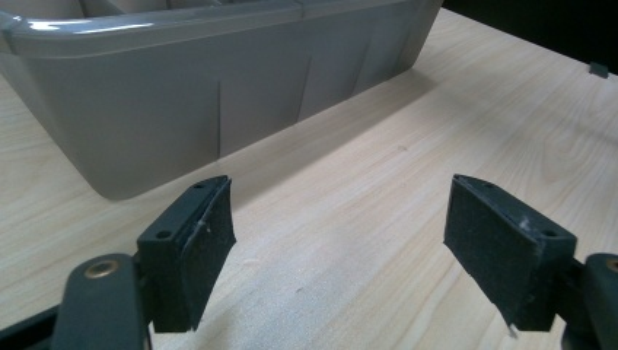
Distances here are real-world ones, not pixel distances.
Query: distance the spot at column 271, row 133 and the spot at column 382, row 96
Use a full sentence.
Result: The distance of the spot at column 271, row 133 from the spot at column 382, row 96 is about 10.9 centimeters.
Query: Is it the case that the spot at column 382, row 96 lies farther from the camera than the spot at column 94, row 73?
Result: Yes.
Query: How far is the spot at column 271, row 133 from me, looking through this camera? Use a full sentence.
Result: The distance from the camera to the spot at column 271, row 133 is 19.2 centimeters.
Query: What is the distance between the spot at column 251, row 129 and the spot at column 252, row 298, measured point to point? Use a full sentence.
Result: Between the spot at column 251, row 129 and the spot at column 252, row 298, the distance is 8.9 centimeters.
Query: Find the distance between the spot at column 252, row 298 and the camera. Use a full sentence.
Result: Seen from the camera, the spot at column 252, row 298 lies at a depth of 12.2 centimeters.
